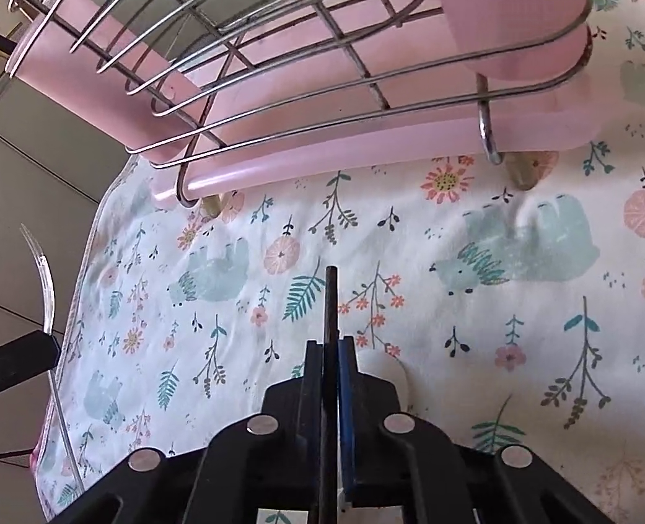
closer one? the spot at column 106, row 113 / the spot at column 585, row 451
Answer:
spot at column 585, row 451
closer one? the spot at column 357, row 407 / the spot at column 631, row 71
Answer:
spot at column 357, row 407
closer one? the spot at column 347, row 21 / the spot at column 190, row 272
Answer:
spot at column 347, row 21
